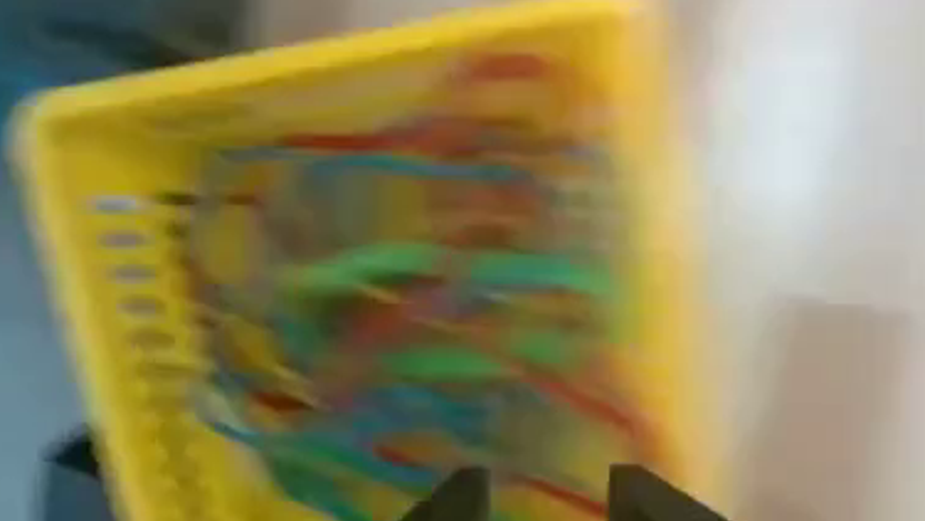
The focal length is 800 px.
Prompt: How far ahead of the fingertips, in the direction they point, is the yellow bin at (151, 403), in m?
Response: 0.05

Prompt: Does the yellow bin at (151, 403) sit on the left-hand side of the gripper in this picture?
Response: yes

